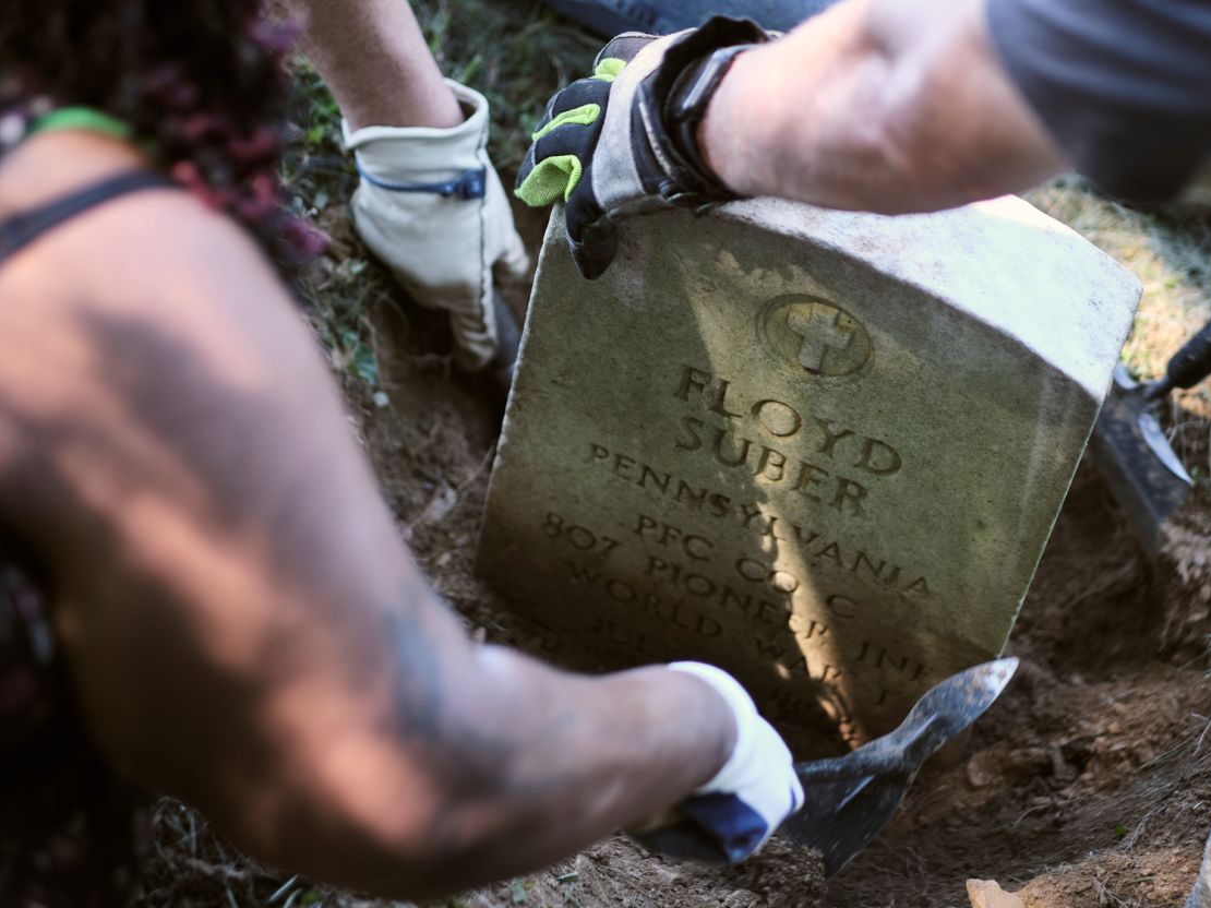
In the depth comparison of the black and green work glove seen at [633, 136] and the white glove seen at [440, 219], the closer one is the black and green work glove.
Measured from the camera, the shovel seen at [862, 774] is 93 centimeters away.
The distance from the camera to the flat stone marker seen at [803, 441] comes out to 99 centimeters.
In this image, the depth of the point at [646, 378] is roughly 102 centimeters.
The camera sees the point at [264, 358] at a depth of 57 centimeters.
